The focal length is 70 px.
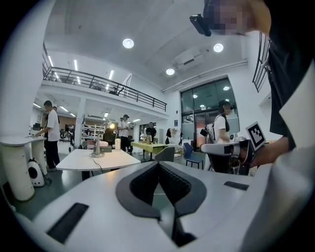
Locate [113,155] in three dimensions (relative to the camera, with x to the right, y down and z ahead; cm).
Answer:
(-51.8, 35.4, 78.7)

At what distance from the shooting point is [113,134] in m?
2.088

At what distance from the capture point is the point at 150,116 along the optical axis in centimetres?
563.1

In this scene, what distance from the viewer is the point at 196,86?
4.597 m

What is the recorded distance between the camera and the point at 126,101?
11.555 ft

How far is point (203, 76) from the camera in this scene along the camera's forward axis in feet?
12.415

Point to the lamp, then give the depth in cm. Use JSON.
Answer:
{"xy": [97, 147], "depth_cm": 66.7}

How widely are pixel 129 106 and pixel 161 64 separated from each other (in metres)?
3.648

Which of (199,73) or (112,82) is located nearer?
(112,82)

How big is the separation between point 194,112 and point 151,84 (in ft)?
12.288

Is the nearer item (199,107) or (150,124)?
(150,124)

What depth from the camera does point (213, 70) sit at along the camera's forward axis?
3135 millimetres

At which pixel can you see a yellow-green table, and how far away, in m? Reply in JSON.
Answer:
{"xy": [147, 145], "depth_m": 1.946}

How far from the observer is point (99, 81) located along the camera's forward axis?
2921 mm

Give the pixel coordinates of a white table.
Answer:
(79, 161)

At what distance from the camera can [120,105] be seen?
3374 mm

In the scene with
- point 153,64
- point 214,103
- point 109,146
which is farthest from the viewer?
point 153,64

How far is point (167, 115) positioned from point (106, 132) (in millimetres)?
4587

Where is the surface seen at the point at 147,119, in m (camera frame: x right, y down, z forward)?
(-0.854, -0.542, 6.715)

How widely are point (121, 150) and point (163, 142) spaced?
4.926m
